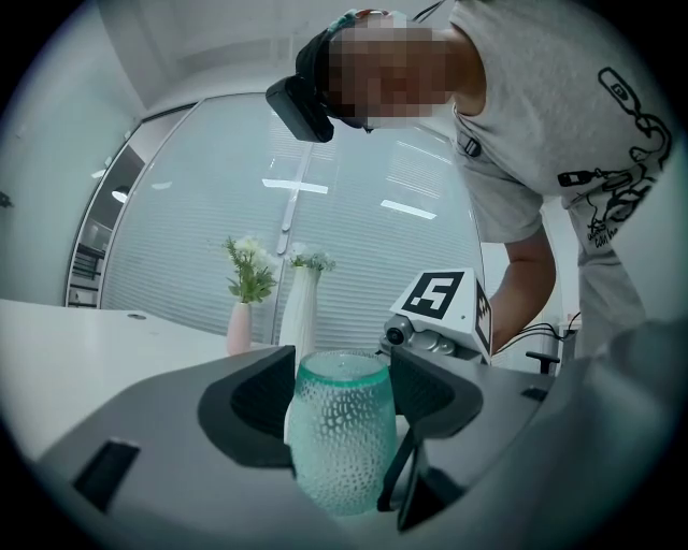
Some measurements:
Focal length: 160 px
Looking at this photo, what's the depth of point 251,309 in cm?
36.5

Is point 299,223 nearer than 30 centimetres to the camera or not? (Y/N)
N

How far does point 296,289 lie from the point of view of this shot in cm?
39.7

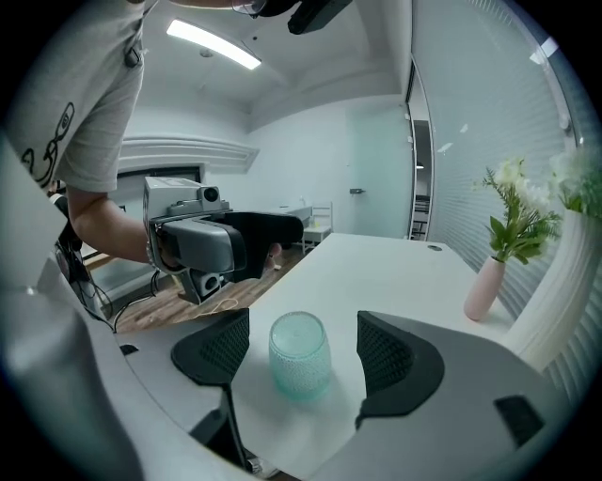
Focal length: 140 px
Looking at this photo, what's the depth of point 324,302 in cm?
27.7

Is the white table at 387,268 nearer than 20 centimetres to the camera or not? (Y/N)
N

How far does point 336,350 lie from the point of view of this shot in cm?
17.6

